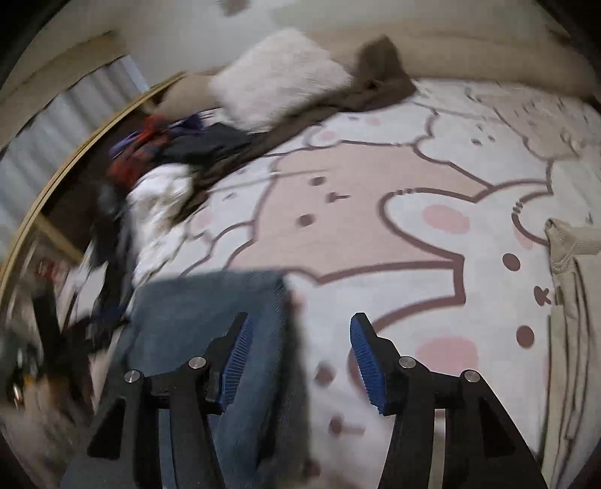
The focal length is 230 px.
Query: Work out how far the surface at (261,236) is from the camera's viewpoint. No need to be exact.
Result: 320 mm
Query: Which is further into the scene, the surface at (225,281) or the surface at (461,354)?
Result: the surface at (225,281)
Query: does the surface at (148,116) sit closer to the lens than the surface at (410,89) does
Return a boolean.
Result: false
